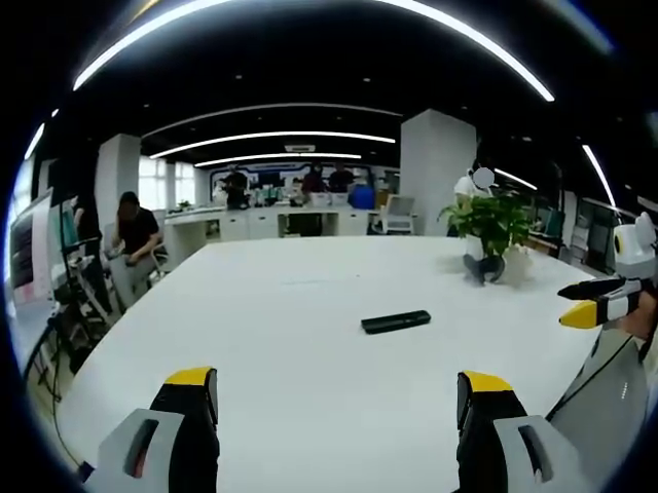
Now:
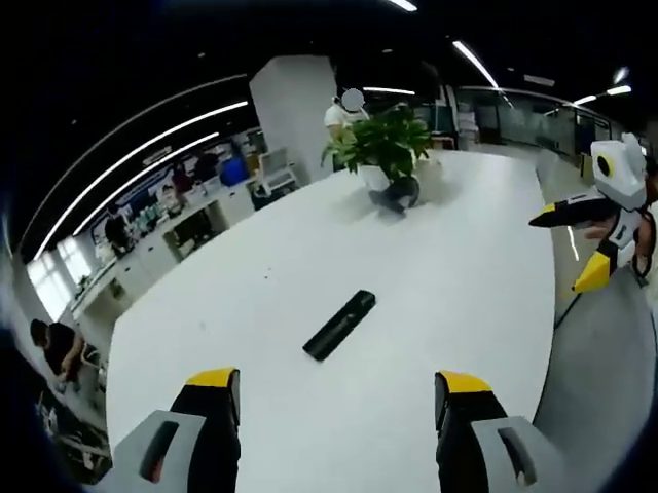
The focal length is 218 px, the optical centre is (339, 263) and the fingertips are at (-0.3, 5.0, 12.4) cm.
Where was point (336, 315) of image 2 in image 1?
[395, 315]
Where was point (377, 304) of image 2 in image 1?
[430, 324]
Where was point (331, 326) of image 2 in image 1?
[388, 319]
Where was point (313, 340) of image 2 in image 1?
[371, 320]
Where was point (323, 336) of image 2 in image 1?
[380, 321]
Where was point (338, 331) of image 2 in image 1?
[393, 324]
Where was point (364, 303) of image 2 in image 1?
[420, 319]
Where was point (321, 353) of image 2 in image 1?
[373, 330]
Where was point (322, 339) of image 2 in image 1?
[378, 323]
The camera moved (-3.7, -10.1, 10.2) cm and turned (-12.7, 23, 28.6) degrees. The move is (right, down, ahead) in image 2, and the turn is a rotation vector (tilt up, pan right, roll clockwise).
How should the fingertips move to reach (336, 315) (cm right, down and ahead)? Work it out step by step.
In image 1: (395, 315)
Lens distortion: small
Without the rotation = (395, 315) rotated by (12.7, -23, -28.6) degrees = (314, 256)
Shift in y = 256 − 315 = -59 px
Pixels from centre = 256 − 263 = -7 px
Depth = (focal length × move down − pixels from centre × move ahead) / shift = (218 × (-10.1) − (-7) × 10.2) / (-59) = (-2201.8 − (-71.4)) / (-59) = -2130.4 / (-59) = 36.1 cm
Right of the camera ≈ -0.5 cm
Down from the camera ≈ 8.8 cm
Offset = (right, down, depth) − fingertips = (-0.5, 8.8, 36.1) − (-0.3, 5.0, 12.4) = (-0.2, 3.8, 23.7) cm
Between the fingers? no
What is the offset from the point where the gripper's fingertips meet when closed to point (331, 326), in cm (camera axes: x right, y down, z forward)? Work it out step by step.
In image 1: (388, 319)
Lens distortion: small
Without the rotation = (388, 319) rotated by (12.7, -23, -28.6) degrees = (311, 263)
Shift in y = 263 − 326 = -63 px
Pixels from centre = 263 − 263 = 0 px
Depth = (focal length × move down − pixels from centre × move ahead) / shift = (218 × (-10.1) − 0 × 10.2) / (-63) = (-2201.8 − 0) / (-63) = -2201.8 / (-63) = 34.9 cm
Right of the camera ≈ -1.4 cm
Down from the camera ≈ 10.4 cm
Offset = (right, down, depth) − fingertips = (-1.4, 10.4, 34.9) − (-0.3, 5.0, 12.4) = (-1.1, 5.4, 22.5) cm
Between the fingers? no
